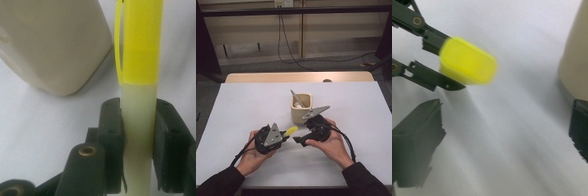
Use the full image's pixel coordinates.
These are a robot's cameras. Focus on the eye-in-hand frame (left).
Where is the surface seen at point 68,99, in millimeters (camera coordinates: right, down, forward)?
(-26, 1, 201)

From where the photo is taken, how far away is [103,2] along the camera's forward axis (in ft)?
0.917

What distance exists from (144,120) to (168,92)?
88mm

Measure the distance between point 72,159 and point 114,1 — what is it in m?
0.247

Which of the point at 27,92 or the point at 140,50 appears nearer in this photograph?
the point at 140,50

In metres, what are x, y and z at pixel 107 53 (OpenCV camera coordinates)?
(0.010, -0.043, 0.209)

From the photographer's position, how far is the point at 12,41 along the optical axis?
0.147 metres

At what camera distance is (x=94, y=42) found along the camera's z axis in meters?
0.189

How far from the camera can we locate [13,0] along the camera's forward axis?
0.129m

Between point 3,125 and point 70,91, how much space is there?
0.252ft

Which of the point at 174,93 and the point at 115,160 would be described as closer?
the point at 115,160

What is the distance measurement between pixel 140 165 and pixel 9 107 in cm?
17.3

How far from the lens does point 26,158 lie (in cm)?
18.1

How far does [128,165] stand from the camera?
0.301ft

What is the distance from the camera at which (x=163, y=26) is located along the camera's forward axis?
0.211 metres

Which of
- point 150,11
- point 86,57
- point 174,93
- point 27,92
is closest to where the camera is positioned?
point 150,11

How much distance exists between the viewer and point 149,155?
0.091 meters
